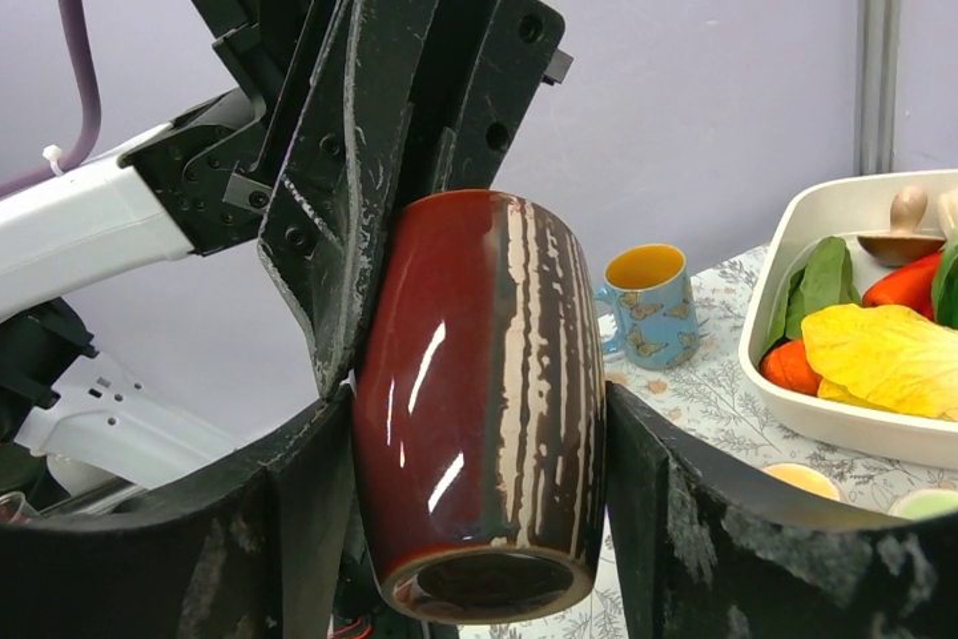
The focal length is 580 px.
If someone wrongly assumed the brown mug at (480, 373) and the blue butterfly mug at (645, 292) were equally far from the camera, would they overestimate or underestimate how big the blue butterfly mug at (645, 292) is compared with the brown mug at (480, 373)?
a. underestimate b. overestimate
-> a. underestimate
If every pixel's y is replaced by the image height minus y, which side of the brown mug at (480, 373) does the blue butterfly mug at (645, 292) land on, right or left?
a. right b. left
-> a. right
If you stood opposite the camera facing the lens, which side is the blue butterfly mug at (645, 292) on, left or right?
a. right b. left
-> b. left
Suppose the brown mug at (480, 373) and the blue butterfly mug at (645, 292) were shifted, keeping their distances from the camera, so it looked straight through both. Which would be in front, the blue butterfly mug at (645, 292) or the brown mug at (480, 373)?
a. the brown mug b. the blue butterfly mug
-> a. the brown mug
